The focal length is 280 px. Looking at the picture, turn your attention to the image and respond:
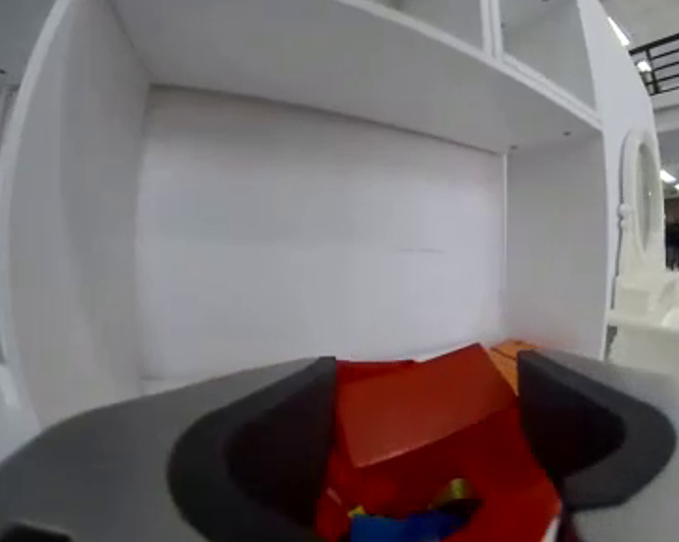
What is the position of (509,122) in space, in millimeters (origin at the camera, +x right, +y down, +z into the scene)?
(260, -231, 351)

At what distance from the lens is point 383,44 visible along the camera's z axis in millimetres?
222

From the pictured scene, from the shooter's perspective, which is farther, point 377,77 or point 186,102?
point 186,102

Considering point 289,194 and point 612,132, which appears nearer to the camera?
point 289,194

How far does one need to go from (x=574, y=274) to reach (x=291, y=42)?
1.790 feet

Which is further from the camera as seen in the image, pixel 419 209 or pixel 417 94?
pixel 419 209

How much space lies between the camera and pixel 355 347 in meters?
0.47

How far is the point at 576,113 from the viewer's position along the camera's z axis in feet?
0.90

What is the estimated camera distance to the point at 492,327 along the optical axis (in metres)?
0.56

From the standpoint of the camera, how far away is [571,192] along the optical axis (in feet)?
1.23

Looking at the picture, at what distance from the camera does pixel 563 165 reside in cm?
38.2

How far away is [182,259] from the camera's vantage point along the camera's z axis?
1.245 ft

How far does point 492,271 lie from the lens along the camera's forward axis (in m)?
0.55

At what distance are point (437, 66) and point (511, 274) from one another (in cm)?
44.9

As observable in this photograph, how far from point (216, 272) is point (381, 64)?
33.9 cm

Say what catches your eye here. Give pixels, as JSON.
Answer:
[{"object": "red block", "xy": [421, 406]}]

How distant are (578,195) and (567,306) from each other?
0.20 meters

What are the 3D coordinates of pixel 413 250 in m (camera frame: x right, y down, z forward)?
(0.129, -0.035, 0.483)
